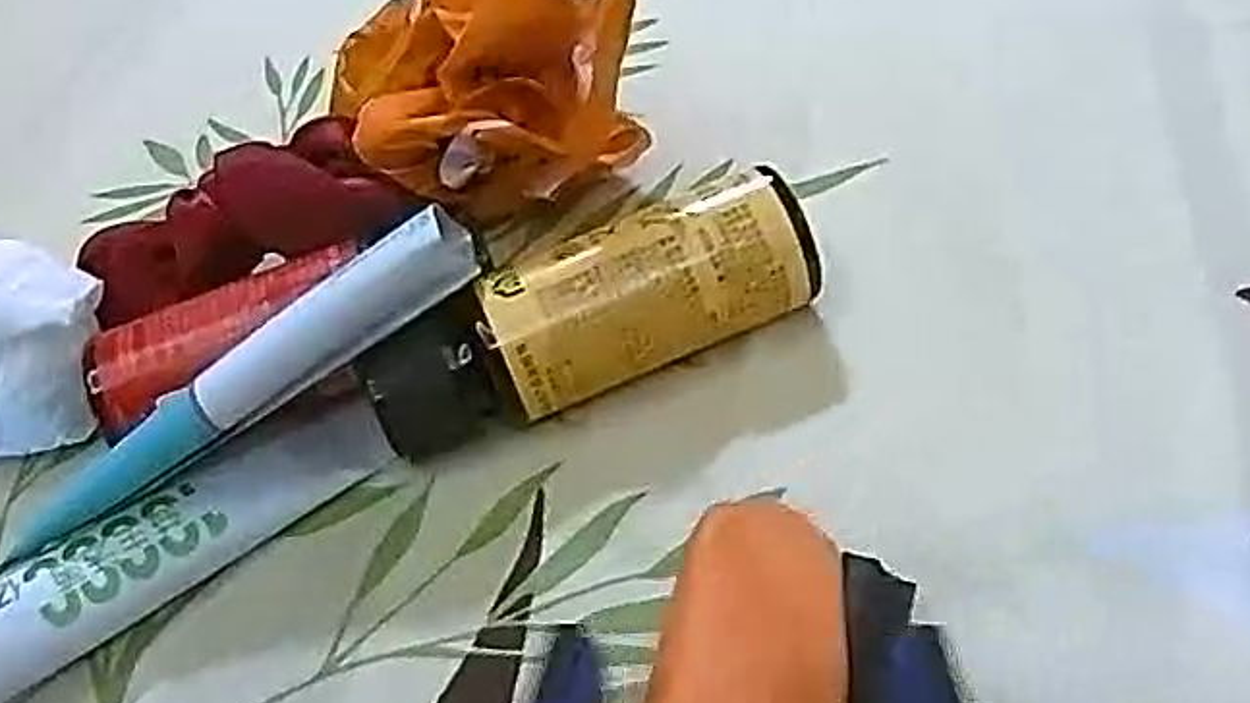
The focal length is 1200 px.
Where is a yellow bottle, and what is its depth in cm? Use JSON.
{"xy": [636, 290], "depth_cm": 17.6}
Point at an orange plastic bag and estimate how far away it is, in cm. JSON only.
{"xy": [514, 28], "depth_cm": 18.0}
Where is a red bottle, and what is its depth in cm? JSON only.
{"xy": [203, 338], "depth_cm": 17.6}
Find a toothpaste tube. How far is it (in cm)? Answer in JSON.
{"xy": [130, 591], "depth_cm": 15.8}
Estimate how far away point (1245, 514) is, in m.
0.156
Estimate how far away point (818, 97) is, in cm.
23.8
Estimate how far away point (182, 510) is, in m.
0.167
